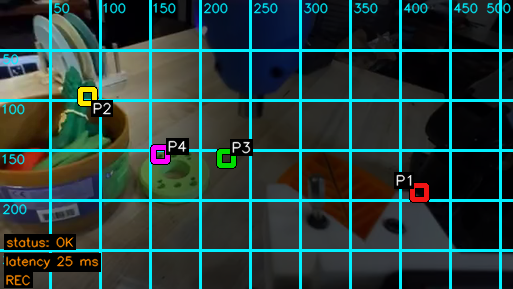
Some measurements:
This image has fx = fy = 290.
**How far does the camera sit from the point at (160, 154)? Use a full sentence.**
The distance from the camera to the point at (160, 154) comes out to 40 cm.

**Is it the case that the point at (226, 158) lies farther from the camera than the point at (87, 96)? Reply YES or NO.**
YES

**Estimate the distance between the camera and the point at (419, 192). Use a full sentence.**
The depth of the point at (419, 192) is 43 cm.

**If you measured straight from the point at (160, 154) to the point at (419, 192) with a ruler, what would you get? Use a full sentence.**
Measured in 3D, the distance from the point at (160, 154) to the point at (419, 192) is 38 cm.

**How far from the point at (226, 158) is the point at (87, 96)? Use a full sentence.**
The Euclidean distance from the point at (87, 96) to the point at (226, 158) measures 20 cm.

